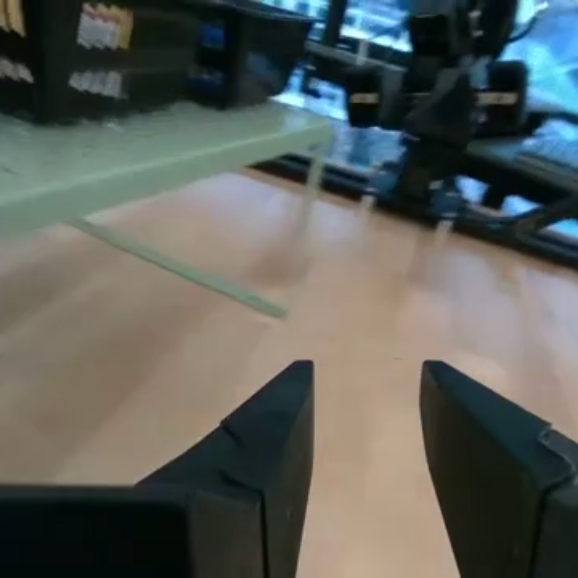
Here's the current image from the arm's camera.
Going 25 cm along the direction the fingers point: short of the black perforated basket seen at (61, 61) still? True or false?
false

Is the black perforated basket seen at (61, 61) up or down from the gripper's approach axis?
up

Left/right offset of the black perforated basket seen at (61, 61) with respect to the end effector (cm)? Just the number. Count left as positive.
10.1

